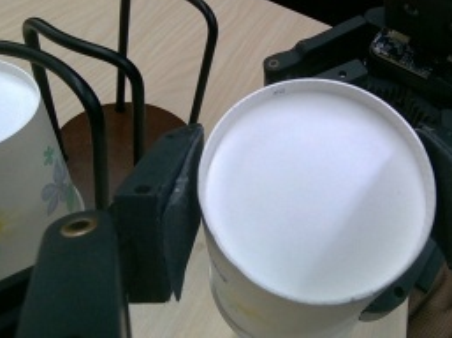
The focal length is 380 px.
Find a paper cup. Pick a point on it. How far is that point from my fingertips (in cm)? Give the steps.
Where the fingertips would meet: pixel (305, 152), depth ≈ 11.4 cm
Paper cup: pixel (317, 187), depth ≈ 8.2 cm
Forward = object depth − fingertip depth = 8.2 − 11.4 = -3.2 cm
Right of the fingertips ≈ 0.0 cm
Down from the fingertips ≈ 0.6 cm
Distance = √(forward² + right² + down²) = √((-3.2)² + 0.0² + 0.6²) = 3.3 cm
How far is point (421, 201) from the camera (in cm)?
8.1
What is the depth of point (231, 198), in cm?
8.2
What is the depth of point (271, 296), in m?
0.073
